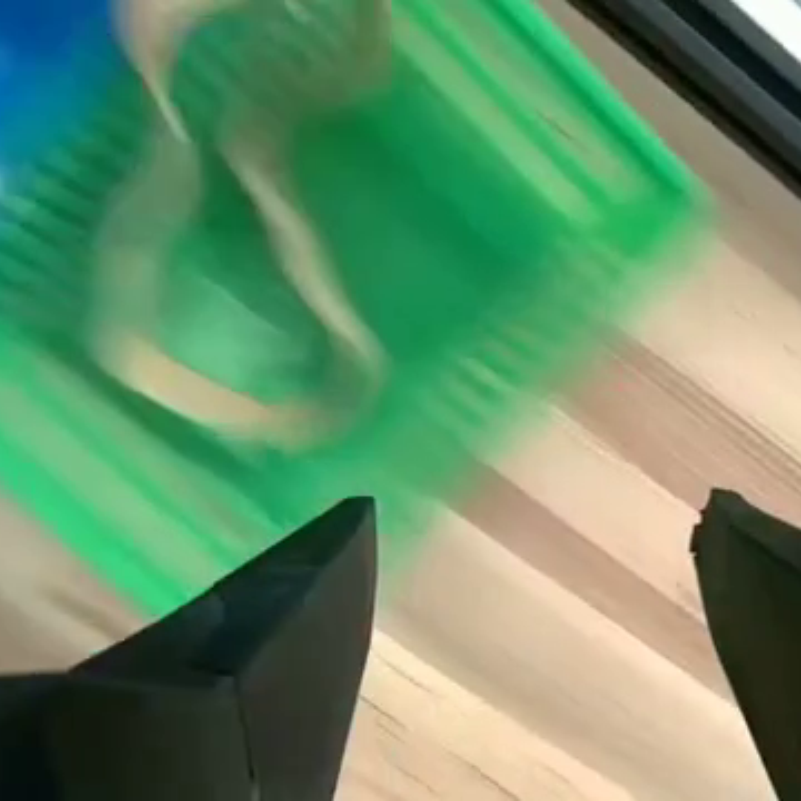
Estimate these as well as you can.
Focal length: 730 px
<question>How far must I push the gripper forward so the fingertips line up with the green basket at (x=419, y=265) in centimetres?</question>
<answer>11.5 cm in the pointing direction.</answer>
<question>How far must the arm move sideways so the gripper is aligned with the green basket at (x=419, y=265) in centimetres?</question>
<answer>Close to 2.7 cm left.</answer>
